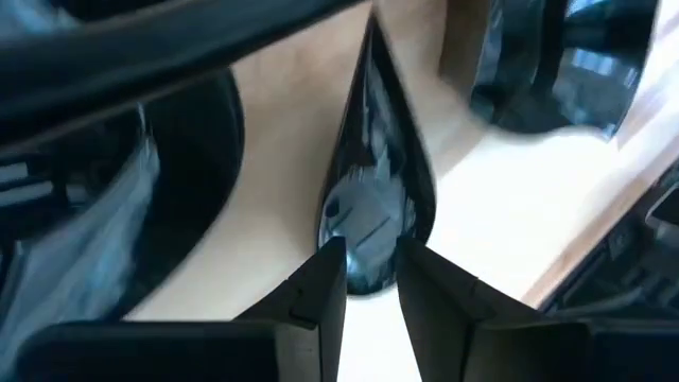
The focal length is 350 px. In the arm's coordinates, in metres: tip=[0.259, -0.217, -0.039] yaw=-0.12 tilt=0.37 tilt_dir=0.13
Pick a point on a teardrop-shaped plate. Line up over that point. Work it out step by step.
Teardrop-shaped plate: pixel (370, 202)
Going straight down, the gripper lands at: (357, 239)
Gap right in the image: about 0.004 m
Gap up in the image: about 0.014 m
Image right, in the arm's axes = (cos(yaw), sin(yaw)) = (cos(-0.12), sin(-0.12)) = (0.993, -0.120)
Image up, in the arm's axes = (-sin(yaw), cos(yaw)) = (0.120, 0.993)
Move = gap right * image right + gap up * image up = 0.004 * (0.993, -0.120) + 0.014 * (0.120, 0.993) = (0.006, 0.013) m
Goal = tip + move = (0.259, -0.217) + (0.006, 0.013) = (0.265, -0.204) m
Distance to move = sqrt(0.006^2 + 0.013^2) = 0.014 m
Lined up before moving (within 0.02 m)? 0.014 < 0.02, so yes
